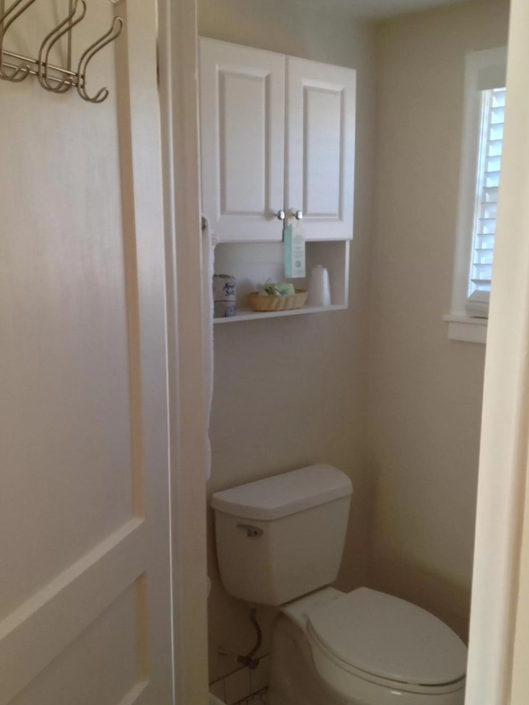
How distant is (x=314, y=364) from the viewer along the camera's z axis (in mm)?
2260

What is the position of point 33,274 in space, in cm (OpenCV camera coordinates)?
(-29, -10, 82)

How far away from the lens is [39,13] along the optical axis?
0.81m

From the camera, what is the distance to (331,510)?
2094 millimetres

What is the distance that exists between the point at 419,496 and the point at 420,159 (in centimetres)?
117

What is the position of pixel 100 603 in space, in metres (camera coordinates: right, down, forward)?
(-0.26, 0.40, 1.04)

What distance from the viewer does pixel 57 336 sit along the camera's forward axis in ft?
2.90

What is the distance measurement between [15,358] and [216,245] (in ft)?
3.75

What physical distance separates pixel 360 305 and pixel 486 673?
6.17ft

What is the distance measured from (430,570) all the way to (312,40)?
182cm

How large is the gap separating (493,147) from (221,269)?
93cm

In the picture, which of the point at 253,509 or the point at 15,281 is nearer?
the point at 15,281

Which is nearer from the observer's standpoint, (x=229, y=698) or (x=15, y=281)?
(x=15, y=281)

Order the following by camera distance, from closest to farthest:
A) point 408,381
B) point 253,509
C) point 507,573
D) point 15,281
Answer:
point 507,573
point 15,281
point 253,509
point 408,381

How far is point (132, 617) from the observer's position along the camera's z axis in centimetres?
118

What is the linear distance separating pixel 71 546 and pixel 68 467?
0.41ft

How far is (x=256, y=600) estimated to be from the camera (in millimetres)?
2037

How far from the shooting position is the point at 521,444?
1.70 feet

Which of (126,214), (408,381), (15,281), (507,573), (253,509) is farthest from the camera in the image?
(408,381)

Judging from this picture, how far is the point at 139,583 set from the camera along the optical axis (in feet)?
3.93

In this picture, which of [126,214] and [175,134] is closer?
[126,214]

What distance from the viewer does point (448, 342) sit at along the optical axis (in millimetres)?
2191

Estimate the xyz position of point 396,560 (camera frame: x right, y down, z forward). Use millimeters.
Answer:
(494, 779, 2430)
